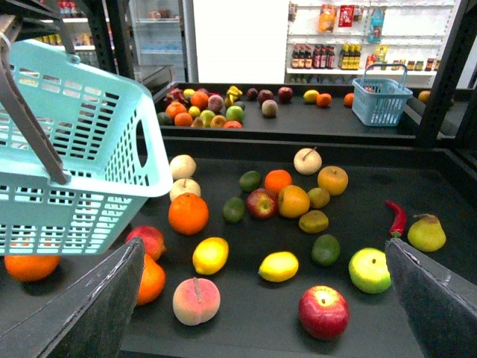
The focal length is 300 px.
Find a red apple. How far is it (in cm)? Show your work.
Pixel: (323, 312)
Endpoints: (306, 330), (341, 294)
Size in pixels = √((341 − 306)² + (330 − 294)²) = 50 px
Actual size ≈ 8.6 cm
Depth = focal length × actual size ÷ size in pixels = 300 × 8.6 ÷ 50 = 51.6 cm
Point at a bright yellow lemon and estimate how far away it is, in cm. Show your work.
Pixel: (279, 266)
Endpoints: (258, 267), (298, 267)
Size in pixels = 298 − 258 = 40 px
Actual size ≈ 8.3 cm
Depth = focal length × actual size ÷ size in pixels = 300 × 8.3 ÷ 40 = 62.2 cm
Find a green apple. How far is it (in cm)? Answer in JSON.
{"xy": [369, 270], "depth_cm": 57.7}
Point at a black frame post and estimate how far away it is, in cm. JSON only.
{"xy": [448, 74], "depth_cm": 97.7}
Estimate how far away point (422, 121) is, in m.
1.107
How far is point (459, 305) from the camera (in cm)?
7.0
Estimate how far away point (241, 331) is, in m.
0.521
